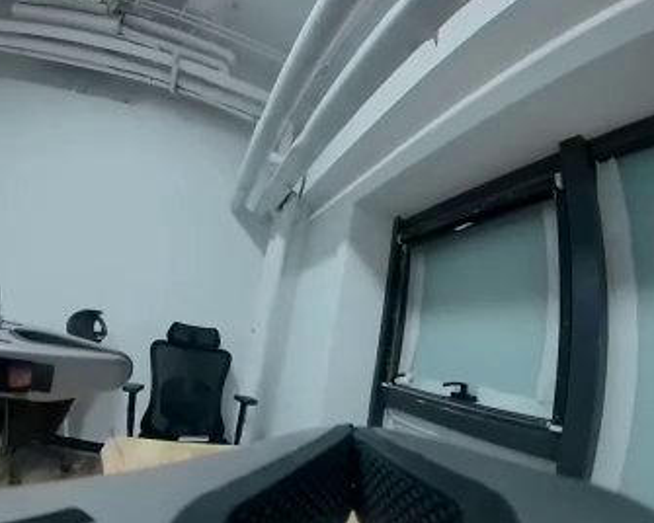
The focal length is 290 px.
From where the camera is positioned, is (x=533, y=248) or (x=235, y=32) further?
(x=235, y=32)

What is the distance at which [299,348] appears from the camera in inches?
64.75

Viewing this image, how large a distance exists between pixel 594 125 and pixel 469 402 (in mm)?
1012

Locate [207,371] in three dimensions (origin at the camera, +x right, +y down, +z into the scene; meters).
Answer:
(-0.779, 0.696, 1.773)

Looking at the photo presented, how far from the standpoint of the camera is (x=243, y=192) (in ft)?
6.569

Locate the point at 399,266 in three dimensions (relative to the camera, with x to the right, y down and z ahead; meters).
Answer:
(0.362, 0.022, 1.448)

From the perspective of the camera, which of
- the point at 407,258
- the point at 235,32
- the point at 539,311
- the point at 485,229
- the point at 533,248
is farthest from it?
the point at 235,32

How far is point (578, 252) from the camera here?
0.638 meters

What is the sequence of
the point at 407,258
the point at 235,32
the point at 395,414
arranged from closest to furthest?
the point at 395,414
the point at 407,258
the point at 235,32

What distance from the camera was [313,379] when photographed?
1.363 m

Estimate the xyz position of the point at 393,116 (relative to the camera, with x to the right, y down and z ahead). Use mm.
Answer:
(264, -609, 1145)

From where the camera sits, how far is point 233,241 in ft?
7.421

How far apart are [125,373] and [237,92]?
7.851 ft

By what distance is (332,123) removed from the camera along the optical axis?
4.007 feet

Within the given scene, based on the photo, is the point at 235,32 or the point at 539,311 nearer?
the point at 539,311

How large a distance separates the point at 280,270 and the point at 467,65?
1.498m

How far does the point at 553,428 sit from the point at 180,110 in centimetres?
304.3

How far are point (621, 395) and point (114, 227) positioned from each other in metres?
2.762

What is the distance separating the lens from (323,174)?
1.712 m

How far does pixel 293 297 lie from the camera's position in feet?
6.486

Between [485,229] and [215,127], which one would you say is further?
[215,127]

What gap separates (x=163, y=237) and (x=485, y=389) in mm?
2205

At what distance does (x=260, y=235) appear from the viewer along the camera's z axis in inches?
93.00
